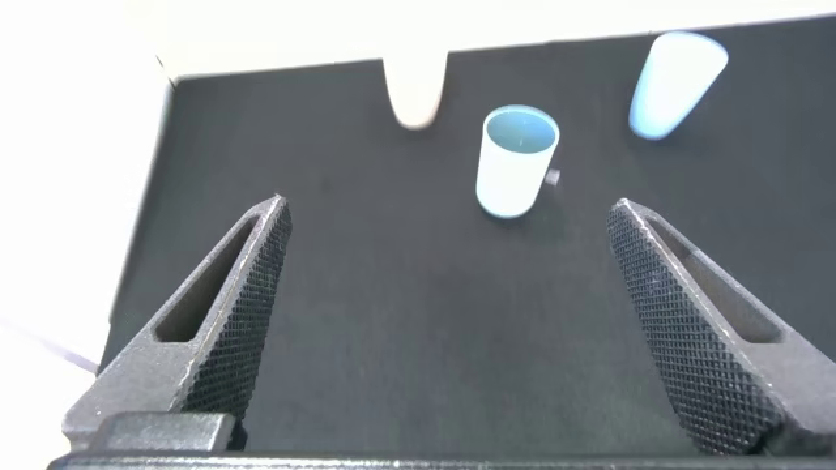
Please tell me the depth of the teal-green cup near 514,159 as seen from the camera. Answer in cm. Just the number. 39
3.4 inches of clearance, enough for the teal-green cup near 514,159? yes
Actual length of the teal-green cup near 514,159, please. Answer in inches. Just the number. 5
